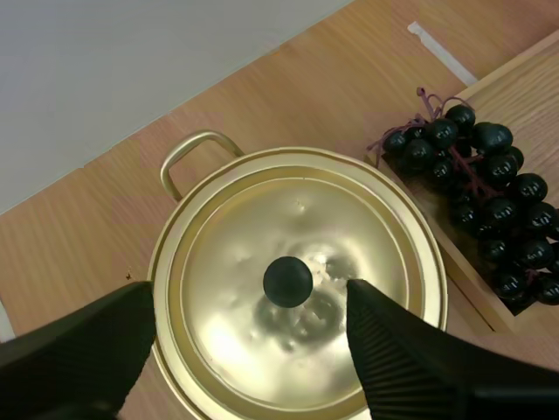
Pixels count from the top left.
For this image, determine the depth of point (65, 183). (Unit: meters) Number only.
0.303
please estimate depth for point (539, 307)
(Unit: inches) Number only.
8.8
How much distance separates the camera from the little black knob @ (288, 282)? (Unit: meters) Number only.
0.165
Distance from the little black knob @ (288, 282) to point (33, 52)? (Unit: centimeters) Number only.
38.1
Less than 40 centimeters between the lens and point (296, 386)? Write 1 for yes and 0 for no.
1
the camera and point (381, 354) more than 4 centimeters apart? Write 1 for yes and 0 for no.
1
